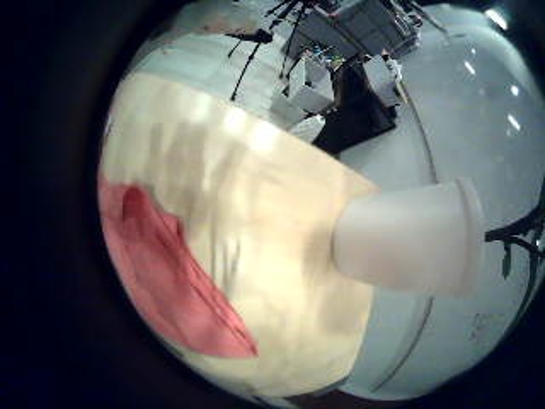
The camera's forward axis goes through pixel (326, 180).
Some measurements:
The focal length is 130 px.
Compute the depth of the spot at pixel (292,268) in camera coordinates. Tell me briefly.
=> Roughly 150 mm from the viewpoint.
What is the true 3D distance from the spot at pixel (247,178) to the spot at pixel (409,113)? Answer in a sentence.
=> My estimate is 1130 mm.
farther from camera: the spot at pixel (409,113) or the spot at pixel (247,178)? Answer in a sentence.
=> The spot at pixel (409,113), it's more distant.
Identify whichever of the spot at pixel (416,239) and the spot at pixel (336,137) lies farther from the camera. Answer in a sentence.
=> It would be the spot at pixel (336,137).
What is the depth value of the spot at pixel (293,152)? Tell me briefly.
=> Depth: 191 mm.
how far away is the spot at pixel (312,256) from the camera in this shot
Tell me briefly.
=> Close to 175 mm.
